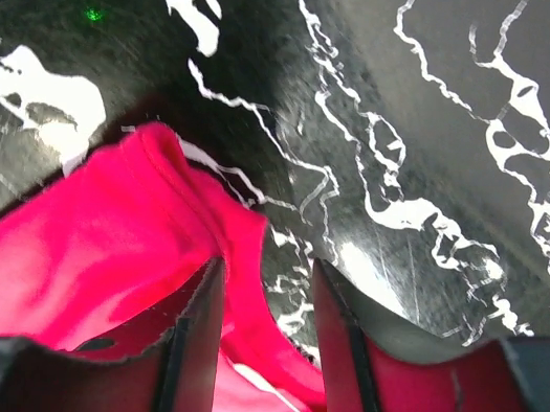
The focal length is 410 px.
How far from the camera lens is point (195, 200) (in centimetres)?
14.5

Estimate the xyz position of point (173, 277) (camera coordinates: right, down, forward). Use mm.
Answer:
(-38, 27, 153)

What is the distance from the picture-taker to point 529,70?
0.15 meters

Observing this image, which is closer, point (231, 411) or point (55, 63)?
point (55, 63)

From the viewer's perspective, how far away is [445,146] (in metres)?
0.16

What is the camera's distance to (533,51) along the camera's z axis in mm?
149

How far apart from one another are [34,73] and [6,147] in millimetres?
27

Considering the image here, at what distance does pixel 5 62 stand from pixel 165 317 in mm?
90

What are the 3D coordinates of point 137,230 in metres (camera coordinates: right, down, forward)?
(-0.048, 0.009, 0.143)

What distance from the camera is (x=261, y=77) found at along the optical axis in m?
0.14

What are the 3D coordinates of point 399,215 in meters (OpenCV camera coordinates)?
(0.054, 0.004, 0.177)

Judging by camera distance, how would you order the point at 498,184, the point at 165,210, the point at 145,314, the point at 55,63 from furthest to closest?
the point at 498,184, the point at 165,210, the point at 55,63, the point at 145,314

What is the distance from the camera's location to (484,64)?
0.486 feet

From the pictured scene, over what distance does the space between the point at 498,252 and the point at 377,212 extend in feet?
0.25

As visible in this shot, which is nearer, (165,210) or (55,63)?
(55,63)

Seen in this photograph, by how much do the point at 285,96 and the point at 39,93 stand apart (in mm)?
77

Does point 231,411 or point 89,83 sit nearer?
point 89,83

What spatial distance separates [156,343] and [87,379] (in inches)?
1.27

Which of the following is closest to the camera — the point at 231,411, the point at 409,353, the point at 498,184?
the point at 409,353

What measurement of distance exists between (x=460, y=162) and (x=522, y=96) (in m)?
0.03

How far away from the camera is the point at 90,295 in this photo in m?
0.15

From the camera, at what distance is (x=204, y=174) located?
0.15 meters

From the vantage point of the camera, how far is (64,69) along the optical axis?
122mm
